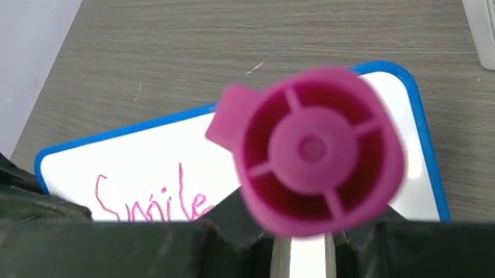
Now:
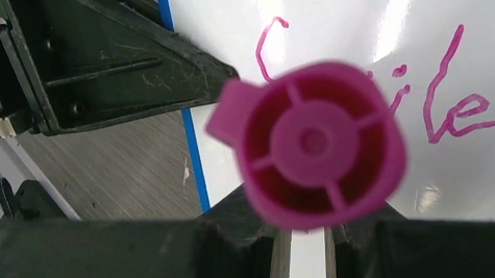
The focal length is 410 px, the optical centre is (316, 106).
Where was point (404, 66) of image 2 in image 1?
[164, 186]
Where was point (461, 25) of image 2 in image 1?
[178, 161]
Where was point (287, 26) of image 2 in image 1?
[107, 178]
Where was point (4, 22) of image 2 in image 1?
out of view
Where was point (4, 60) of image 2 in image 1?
out of view
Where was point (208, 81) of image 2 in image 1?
[74, 219]
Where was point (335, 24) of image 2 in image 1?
[127, 172]
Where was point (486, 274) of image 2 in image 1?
on the gripper
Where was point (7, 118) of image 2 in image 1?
out of view
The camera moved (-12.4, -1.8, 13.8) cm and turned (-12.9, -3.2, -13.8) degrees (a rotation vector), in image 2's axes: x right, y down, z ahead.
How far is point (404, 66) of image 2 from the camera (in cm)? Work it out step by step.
Match in image 1: (164, 186)
Lens distortion: small
Corrected for the turn = (164, 186) rotated by (12.9, 3.2, 13.8) degrees = (187, 58)
Parallax in x = 187 − 404 = -217 px
Pixels from centre = 187 − 316 = -129 px
Depth = (focal length × move right − pixels from centre × move ahead) ÷ parallax = (410 × (-12.4) − (-129) × 13.8) ÷ (-217) = (-5084 − (-1780.2)) ÷ (-217) = -3303.8 ÷ (-217) = 15.2 cm
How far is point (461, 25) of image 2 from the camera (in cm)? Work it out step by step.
Match in image 1: (178, 161)
Lens distortion: small
Corrected for the turn = (178, 161) rotated by (12.9, 3.2, 13.8) degrees = (204, 38)
Parallax in x = 204 − 461 = -257 px
Pixels from centre = 204 − 316 = -112 px
Depth = (focal length × move right − pixels from centre × move ahead) ÷ parallax = (410 × (-12.4) − (-112) × 13.8) ÷ (-257) = (-5084 − (-1545.6)) ÷ (-257) = -3538.4 ÷ (-257) = 13.8 cm
